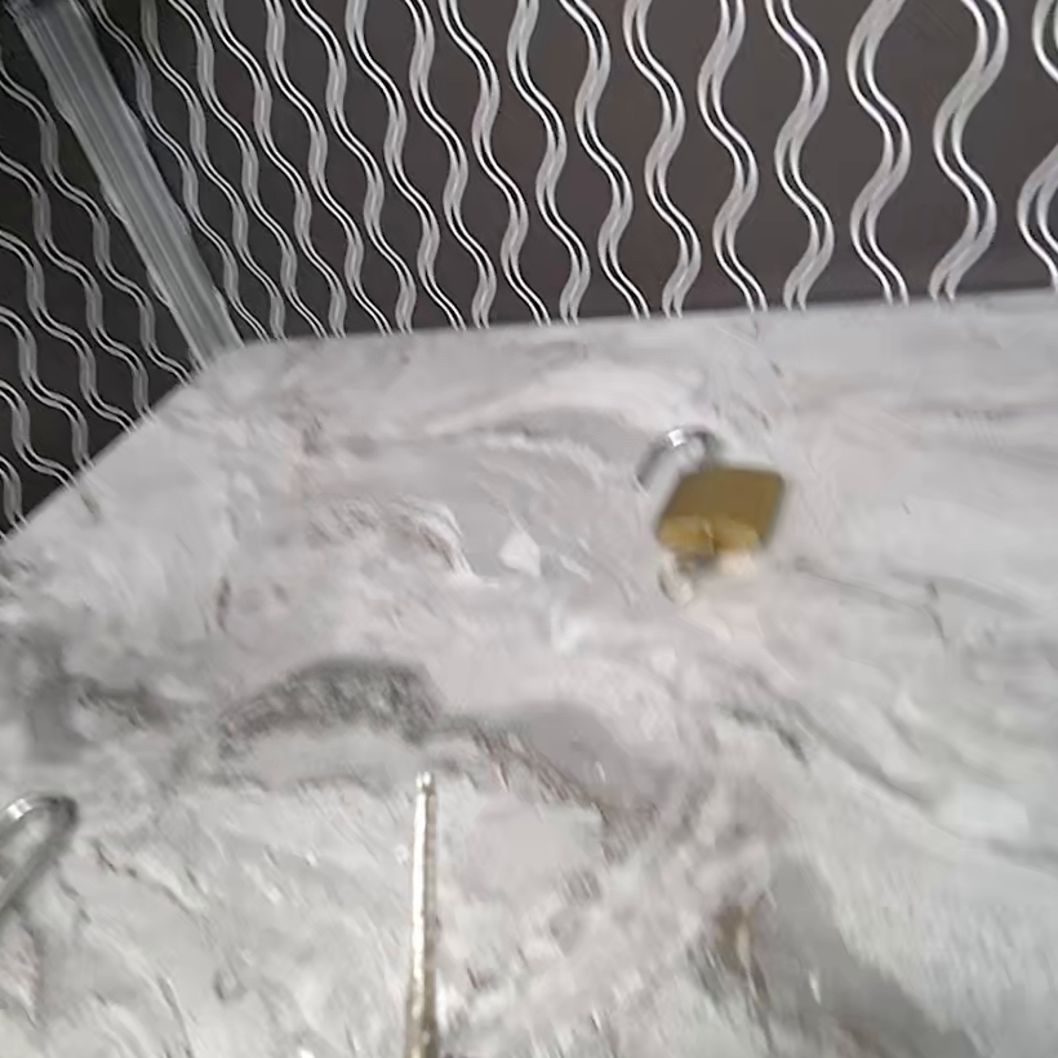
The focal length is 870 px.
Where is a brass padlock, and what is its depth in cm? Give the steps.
Location: (720, 505)
Endpoints: (663, 507), (774, 471)
Apparent size = √((774 − 663)² + (507 − 471)²) = 117 px
Actual size ≈ 5.2 cm
Depth = focal length × actual size ÷ apparent size = 870 × 5.2 ÷ 117 = 38.7 cm
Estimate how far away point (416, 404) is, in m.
0.61
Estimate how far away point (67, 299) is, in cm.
78.6
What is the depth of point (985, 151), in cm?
45.2
